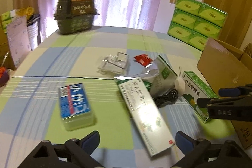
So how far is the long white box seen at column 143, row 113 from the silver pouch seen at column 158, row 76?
10.1 centimetres

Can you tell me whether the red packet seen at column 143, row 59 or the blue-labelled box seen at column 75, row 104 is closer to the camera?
The blue-labelled box is the nearer one.

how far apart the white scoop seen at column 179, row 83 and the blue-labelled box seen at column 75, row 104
The distance is about 21.8 centimetres.

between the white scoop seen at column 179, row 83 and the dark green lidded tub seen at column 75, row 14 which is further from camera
The dark green lidded tub is more distant.

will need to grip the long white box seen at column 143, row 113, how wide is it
Probably around 4.0 centimetres.

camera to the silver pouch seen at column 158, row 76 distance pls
Roughly 25.8 centimetres.

